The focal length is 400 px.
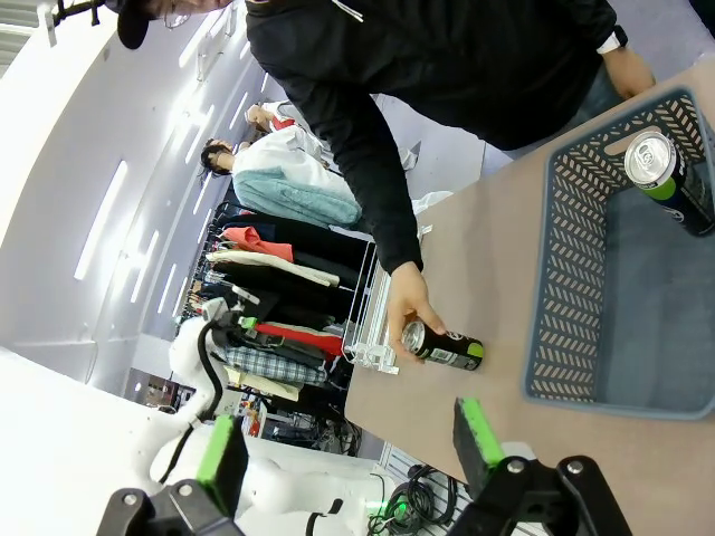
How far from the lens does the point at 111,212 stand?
3224 millimetres

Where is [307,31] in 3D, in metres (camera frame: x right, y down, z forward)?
(-0.082, -0.399, 0.574)

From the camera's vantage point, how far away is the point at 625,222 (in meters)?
0.446

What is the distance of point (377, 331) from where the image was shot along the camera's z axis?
3.580 feet

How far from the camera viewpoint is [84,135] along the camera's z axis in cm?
248.5

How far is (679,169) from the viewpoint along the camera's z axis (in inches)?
10.94

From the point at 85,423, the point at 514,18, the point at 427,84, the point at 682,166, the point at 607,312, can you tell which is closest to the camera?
the point at 682,166

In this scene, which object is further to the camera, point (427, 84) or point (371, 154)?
point (371, 154)

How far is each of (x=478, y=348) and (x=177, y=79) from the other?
4.143m

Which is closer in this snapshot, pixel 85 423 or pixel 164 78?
pixel 85 423

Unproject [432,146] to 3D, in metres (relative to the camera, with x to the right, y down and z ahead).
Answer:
(0.657, -1.138, 3.402)

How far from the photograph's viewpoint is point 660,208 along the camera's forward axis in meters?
0.394

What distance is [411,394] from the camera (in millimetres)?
830

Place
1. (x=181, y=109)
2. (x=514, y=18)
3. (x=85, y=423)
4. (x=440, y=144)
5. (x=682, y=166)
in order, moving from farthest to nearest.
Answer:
(x=181, y=109) → (x=440, y=144) → (x=85, y=423) → (x=514, y=18) → (x=682, y=166)

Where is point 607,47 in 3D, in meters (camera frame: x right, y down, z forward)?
(0.413, -0.379, 0.503)

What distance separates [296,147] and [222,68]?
10.458 ft

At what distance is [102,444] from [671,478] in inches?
61.10

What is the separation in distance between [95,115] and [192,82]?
5.306 ft

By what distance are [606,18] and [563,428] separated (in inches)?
24.42

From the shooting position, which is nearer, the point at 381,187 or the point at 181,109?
the point at 381,187

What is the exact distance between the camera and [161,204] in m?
4.205

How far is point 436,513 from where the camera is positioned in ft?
2.630

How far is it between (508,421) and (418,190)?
304.3 centimetres
